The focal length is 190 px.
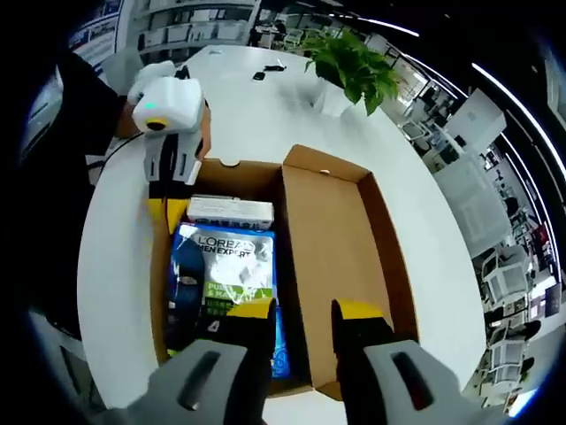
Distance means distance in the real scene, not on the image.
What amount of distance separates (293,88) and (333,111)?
235 mm

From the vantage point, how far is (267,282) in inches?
8.30

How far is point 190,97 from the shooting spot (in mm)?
148

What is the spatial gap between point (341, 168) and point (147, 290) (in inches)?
14.59

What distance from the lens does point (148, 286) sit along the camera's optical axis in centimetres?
19.9

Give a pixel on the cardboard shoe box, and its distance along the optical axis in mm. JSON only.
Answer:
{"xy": [389, 239], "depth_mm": 263}

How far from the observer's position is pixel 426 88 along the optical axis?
333.6 centimetres

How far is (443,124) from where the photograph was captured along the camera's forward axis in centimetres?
318.4

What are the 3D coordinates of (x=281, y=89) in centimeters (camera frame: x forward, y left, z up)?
(62.5, 6.0, 50.9)

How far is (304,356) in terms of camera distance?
0.157 m

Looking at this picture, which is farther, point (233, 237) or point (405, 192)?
point (405, 192)

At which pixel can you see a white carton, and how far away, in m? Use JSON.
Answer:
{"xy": [230, 210], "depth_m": 0.236}

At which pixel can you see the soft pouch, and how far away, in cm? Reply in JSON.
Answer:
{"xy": [225, 279], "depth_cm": 19.4}

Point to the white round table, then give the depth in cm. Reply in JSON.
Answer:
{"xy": [265, 115], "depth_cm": 48.8}

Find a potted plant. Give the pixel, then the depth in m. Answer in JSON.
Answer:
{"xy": [349, 62], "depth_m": 0.406}

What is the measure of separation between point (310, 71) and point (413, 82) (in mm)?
5180

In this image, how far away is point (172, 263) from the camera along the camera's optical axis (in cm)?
18.1

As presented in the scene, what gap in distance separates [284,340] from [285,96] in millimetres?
731

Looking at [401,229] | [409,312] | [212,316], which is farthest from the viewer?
[401,229]

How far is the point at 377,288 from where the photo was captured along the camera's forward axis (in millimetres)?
242

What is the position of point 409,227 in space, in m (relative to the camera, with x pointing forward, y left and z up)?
(0.449, -0.314, -0.030)

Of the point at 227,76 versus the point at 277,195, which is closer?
the point at 277,195
